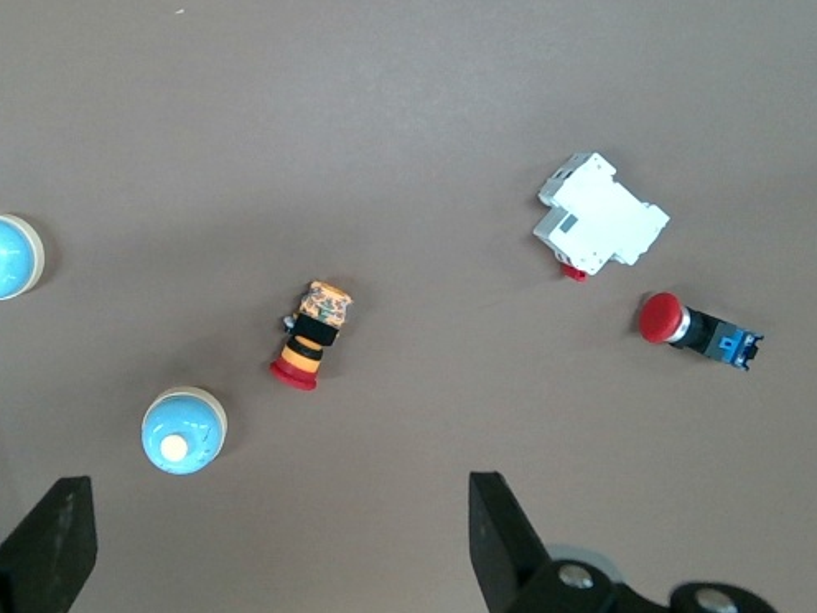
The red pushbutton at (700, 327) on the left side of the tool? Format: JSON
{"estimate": false}
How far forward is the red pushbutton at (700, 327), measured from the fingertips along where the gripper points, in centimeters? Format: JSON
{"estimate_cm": 29.2}
